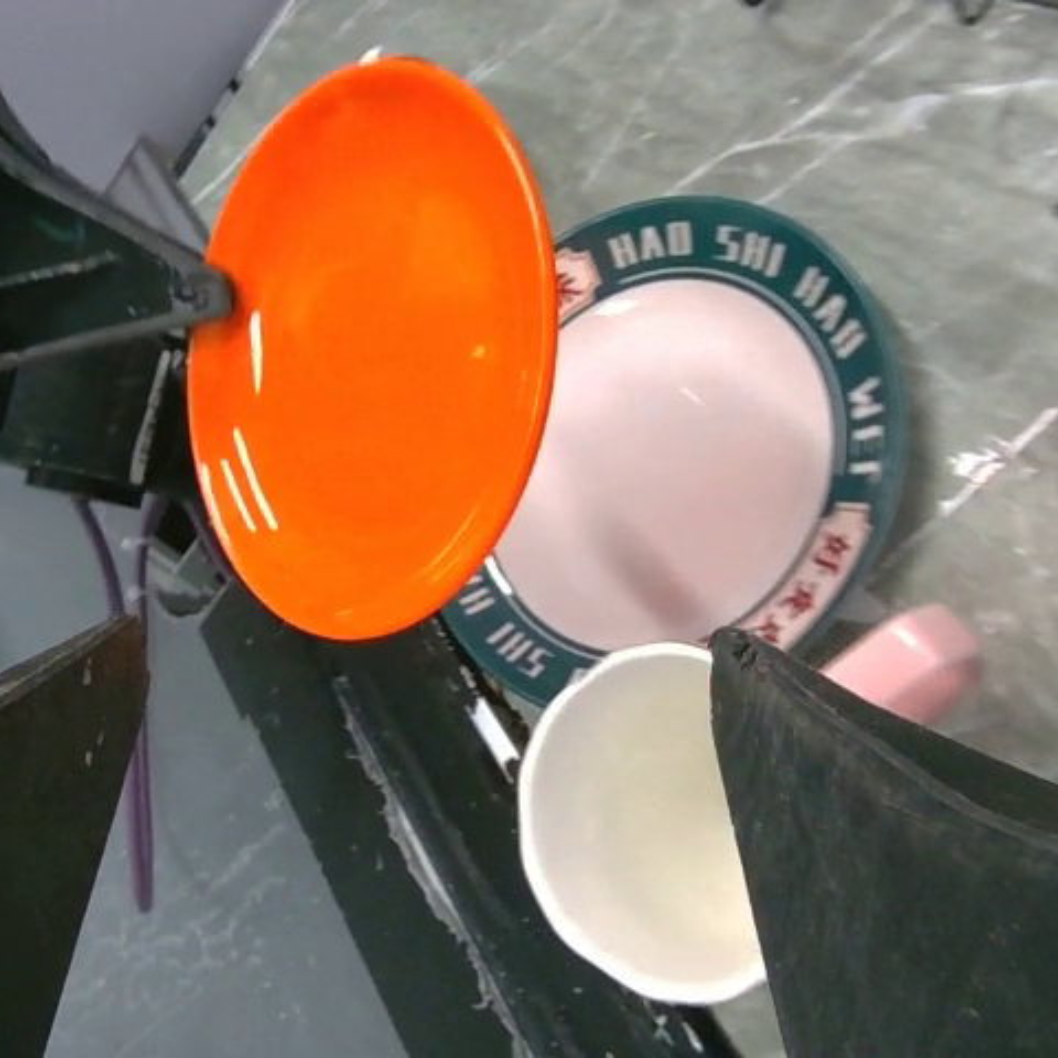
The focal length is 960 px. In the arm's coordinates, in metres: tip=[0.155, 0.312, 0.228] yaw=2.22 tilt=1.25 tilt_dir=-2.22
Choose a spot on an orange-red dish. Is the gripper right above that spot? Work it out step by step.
Orange-red dish: at (373, 364)
Where the gripper would land: (861, 725)
Offset right in the picture ~ -0.072 m
Offset up in the picture ~ 0.092 m
Picture right, in the arm's axes = (cos(yaw), sin(yaw)) = (cos(2.22), sin(2.22)) = (-0.605, 0.797)
Picture up, in the arm's axes = (-sin(yaw), cos(yaw)) = (-0.797, -0.605)
Move = offset right * picture right + offset up * picture up = -0.072 * (-0.605, 0.797) + 0.092 * (-0.797, -0.605) = (-0.030, -0.113) m
Target = tip + move = (0.155, 0.312) + (-0.030, -0.113) = (0.125, 0.199) m
Length of the move = sqrt((-0.030)**2 + (-0.113)**2) = 0.117 m
Lined up (within 0.02 m)? 0.117 >= 0.02, so no
